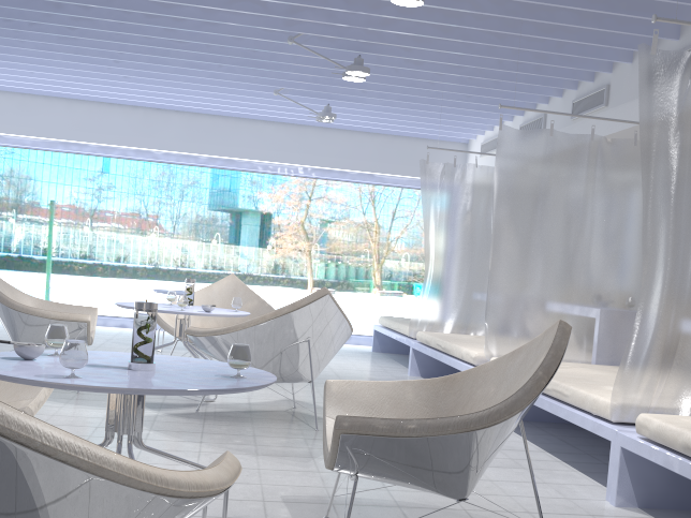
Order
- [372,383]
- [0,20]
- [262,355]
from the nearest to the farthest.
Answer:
[372,383], [262,355], [0,20]

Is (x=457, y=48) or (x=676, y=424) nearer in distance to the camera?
(x=676, y=424)

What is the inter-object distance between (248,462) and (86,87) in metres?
6.75

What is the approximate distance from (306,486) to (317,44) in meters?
4.11

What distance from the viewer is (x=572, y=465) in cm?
454

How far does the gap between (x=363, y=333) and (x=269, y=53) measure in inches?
228

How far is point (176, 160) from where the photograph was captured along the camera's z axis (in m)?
10.8

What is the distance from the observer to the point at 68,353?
2331mm

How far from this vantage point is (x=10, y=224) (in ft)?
40.1

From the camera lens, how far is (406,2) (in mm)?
4964

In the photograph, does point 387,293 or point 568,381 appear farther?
point 387,293

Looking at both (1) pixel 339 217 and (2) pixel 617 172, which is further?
(1) pixel 339 217

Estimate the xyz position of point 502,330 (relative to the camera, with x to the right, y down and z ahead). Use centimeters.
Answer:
(100, 46, 600)

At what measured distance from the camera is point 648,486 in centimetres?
375

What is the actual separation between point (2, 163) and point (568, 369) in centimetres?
900

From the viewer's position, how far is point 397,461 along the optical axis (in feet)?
8.43

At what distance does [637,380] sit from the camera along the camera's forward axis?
12.5ft

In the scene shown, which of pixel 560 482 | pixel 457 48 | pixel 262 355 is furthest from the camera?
pixel 457 48

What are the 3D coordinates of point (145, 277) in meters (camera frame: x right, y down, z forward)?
(-2.57, 0.24, 12.41)

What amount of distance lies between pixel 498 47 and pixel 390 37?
0.78 metres

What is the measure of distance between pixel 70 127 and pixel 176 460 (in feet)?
27.7

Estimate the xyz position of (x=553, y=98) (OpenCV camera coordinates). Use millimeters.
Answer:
(1788, -1383, 8194)

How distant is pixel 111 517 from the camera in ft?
4.85
